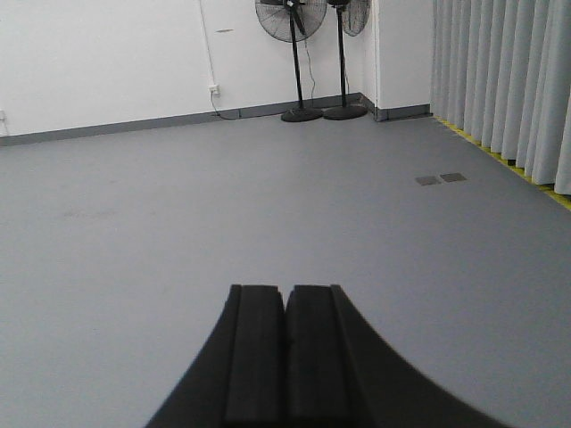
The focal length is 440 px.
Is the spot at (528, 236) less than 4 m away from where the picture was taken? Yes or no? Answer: Yes.
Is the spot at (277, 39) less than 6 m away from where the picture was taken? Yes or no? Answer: Yes.
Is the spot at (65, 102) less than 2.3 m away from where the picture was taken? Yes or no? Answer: No.
